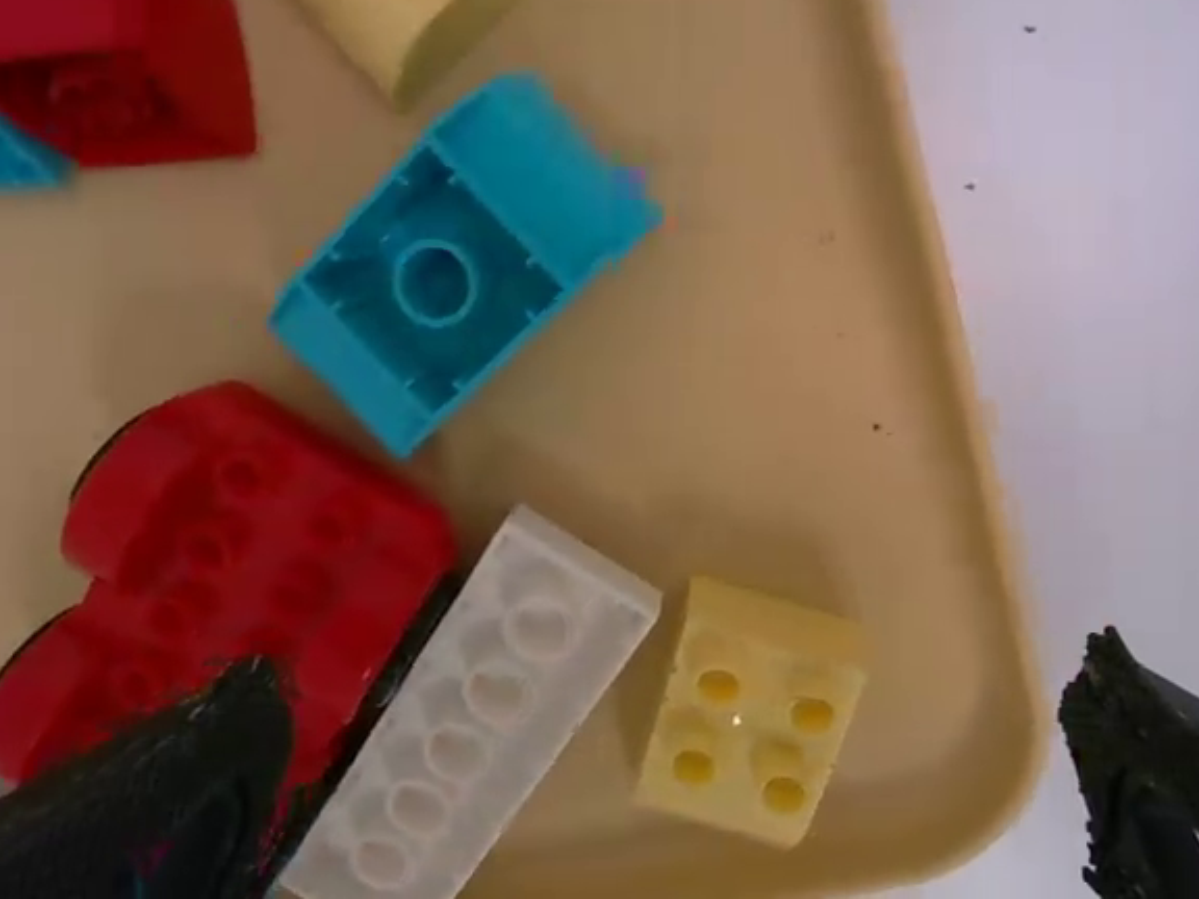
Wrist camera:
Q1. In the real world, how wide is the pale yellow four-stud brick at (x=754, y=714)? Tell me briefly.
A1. I'd put it at 3.2 cm.

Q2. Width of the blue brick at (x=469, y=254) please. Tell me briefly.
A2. Just about 3.2 cm.

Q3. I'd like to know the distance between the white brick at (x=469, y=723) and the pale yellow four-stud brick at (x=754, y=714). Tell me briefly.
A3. My estimate is 5.4 cm.

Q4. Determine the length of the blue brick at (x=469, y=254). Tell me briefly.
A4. 5.8 cm, roughly.

